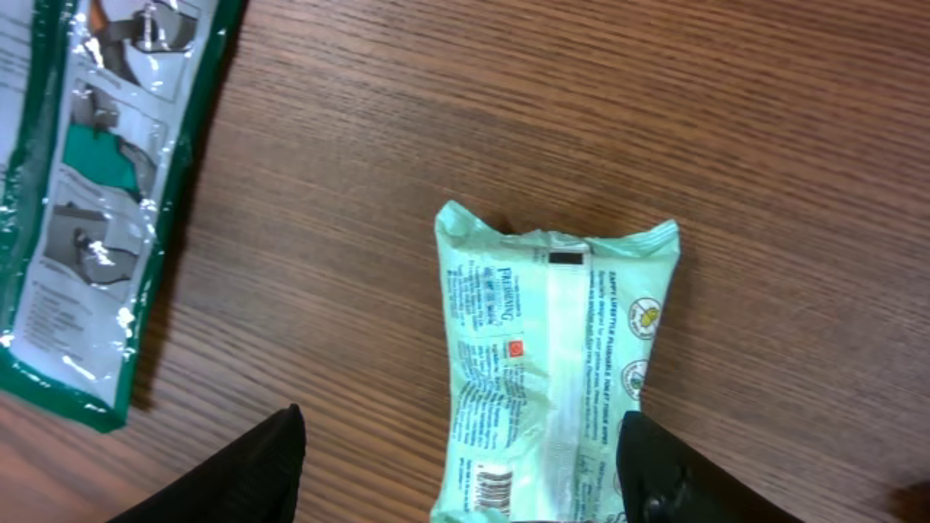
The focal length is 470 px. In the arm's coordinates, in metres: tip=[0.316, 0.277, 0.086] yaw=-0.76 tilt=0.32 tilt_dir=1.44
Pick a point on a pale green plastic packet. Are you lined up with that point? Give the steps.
Pale green plastic packet: at (554, 295)
Spot straight below the gripper: (496, 336)
Gap right in the image ≈ 0.019 m
Gap up in the image ≈ 0.015 m
Image right, in the arm's axes = (cos(yaw), sin(yaw)) = (cos(-0.76), sin(-0.76)) = (0.725, -0.689)
Image up, in the arm's axes = (-sin(yaw), cos(yaw)) = (0.689, 0.725)
Move = gap right × image right + gap up × image up = 0.019 × (0.725, -0.689) + 0.015 × (0.689, 0.725) = (0.024, -0.002) m
Goal = tip + move = (0.316, 0.277) + (0.024, -0.002) = (0.340, 0.275) m
Length of the move = √(0.024² + (-0.002)²) = 0.024 m
Lined up (within 0.02 m)? 0.024 ≥ 0.02, so no
